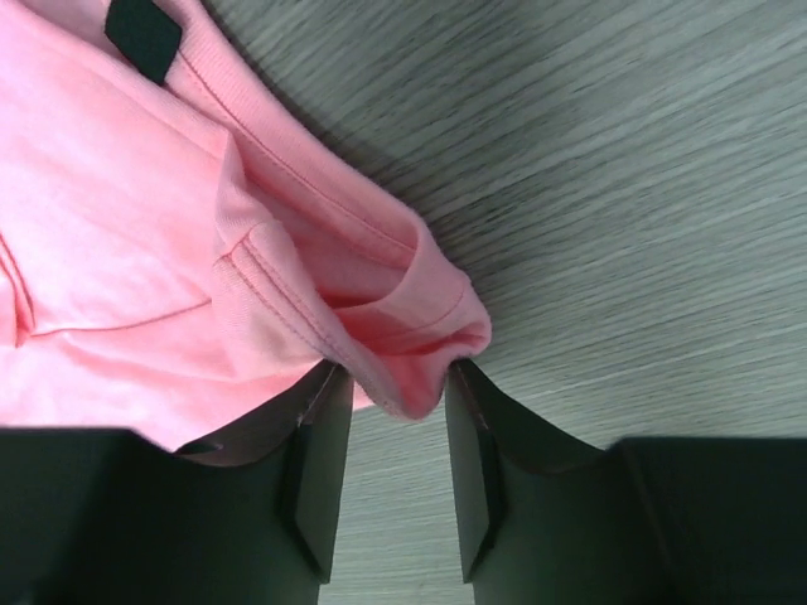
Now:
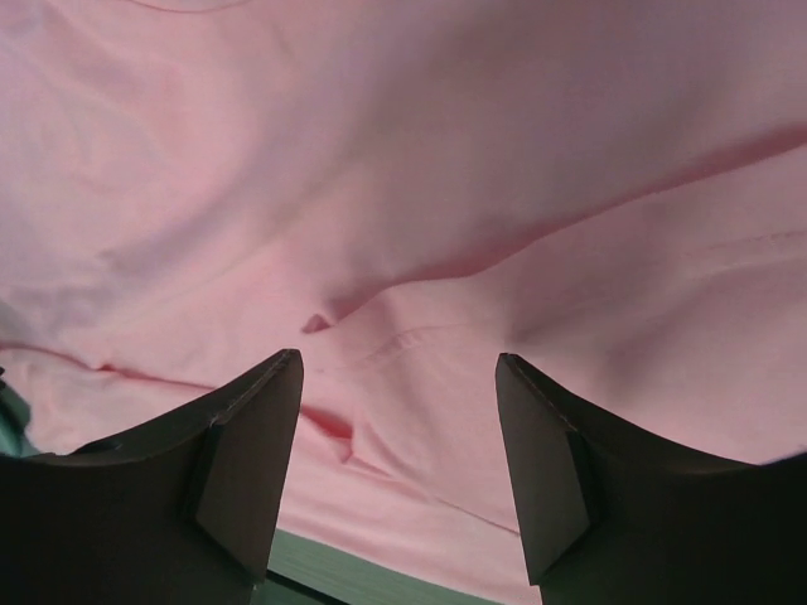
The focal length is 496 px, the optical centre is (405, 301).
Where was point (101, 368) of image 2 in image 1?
out of view
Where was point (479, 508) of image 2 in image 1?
hidden
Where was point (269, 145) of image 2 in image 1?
out of view
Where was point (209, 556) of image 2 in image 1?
on the gripper
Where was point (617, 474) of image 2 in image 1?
on the gripper
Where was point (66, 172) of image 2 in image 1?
out of view
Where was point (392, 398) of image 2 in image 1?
hidden
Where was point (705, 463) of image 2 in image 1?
on the gripper
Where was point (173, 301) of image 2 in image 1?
out of view
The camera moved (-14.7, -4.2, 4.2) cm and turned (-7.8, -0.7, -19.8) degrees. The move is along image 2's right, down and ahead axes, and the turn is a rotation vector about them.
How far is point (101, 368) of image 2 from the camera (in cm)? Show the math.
Same point in image 1: out of view, so can't triangulate
Depth ≈ 34.0 cm
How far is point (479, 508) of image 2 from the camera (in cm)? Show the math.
Same point in image 1: hidden, so can't triangulate
Depth ≈ 22.7 cm
